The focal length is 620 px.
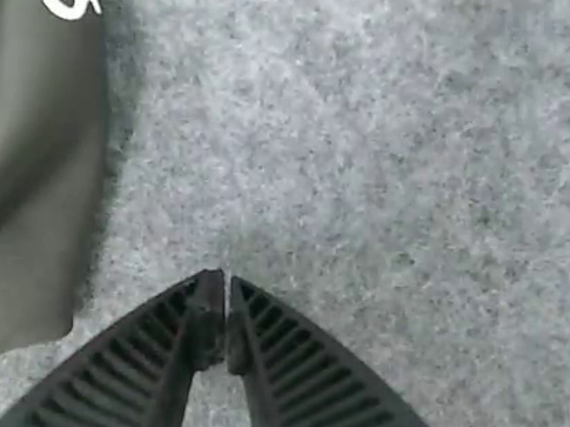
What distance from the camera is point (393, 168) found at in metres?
0.14

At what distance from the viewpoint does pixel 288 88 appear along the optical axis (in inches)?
5.62

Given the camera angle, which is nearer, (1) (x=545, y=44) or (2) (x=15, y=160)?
(2) (x=15, y=160)

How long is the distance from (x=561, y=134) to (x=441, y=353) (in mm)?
57

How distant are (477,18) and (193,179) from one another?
7.6 cm

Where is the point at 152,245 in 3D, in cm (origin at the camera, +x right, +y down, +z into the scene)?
(-3.0, 0.7, 13.9)

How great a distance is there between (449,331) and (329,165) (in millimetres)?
45

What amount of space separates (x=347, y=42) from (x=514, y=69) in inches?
1.54

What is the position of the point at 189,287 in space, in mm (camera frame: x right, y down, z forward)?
(-19, 14, 120)

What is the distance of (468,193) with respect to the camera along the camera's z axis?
0.14 meters

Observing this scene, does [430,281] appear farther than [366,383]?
Yes

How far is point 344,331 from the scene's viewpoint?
0.14 meters

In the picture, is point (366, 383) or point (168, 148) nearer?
point (366, 383)

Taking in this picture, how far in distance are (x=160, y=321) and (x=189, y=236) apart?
3.1cm

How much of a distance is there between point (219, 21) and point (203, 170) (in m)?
0.04

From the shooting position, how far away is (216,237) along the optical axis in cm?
14.0

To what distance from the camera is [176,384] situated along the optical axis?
0.10m

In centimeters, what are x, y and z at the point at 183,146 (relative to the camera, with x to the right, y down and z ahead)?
(-2.3, -1.5, 14.1)

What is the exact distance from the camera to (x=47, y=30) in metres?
0.12

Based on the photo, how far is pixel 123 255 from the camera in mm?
139

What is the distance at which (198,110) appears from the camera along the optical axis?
5.58 inches
